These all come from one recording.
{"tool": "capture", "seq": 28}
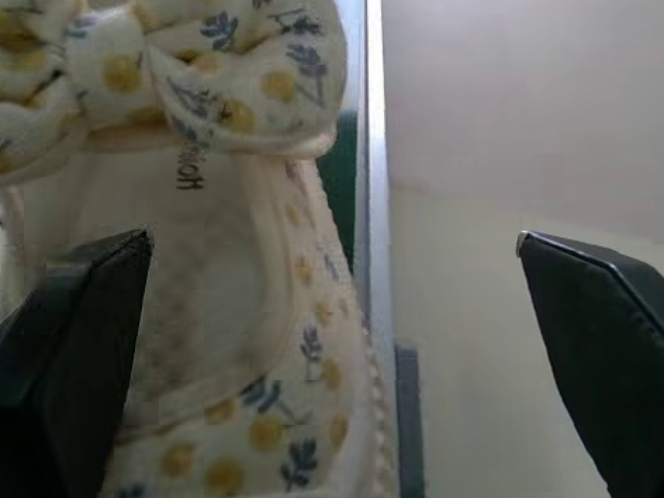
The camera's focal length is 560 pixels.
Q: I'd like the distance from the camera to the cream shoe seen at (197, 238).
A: ~4.5 inches
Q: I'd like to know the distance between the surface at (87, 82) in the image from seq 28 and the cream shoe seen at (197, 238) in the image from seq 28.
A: ~1.6 inches
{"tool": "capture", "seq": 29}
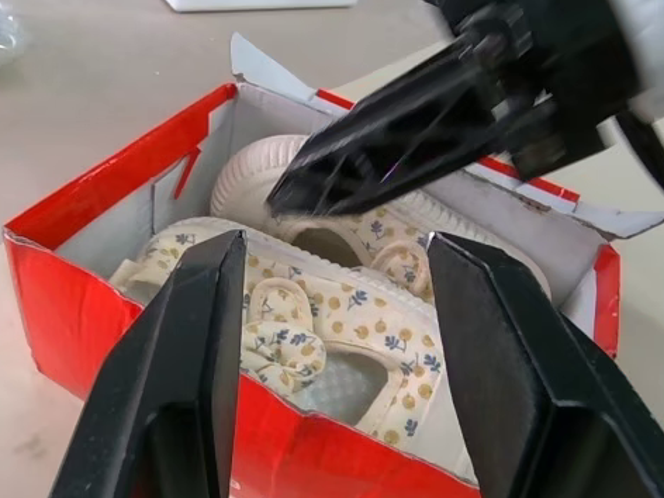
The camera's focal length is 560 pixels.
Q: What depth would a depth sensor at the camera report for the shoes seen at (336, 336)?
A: ~8.1 inches
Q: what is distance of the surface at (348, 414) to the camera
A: ~8.0 inches
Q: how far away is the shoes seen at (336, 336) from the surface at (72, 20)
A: ~14.7 inches
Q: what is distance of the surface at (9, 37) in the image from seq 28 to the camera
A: ~3.1 inches
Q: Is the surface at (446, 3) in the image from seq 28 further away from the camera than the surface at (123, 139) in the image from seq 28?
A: Yep
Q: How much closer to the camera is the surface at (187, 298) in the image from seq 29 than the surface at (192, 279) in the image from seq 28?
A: 1.6 inches
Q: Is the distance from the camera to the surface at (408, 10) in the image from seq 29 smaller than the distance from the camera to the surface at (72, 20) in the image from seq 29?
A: Nope
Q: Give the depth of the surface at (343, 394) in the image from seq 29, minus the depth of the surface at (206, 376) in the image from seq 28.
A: 4.3 inches
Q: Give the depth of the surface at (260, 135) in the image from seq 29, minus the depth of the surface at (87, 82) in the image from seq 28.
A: 7.4 inches
